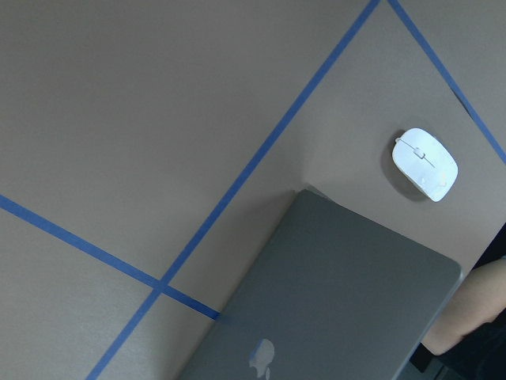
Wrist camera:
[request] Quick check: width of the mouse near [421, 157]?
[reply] Around 5.8 cm
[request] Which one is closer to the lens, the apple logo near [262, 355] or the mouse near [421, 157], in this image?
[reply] The apple logo
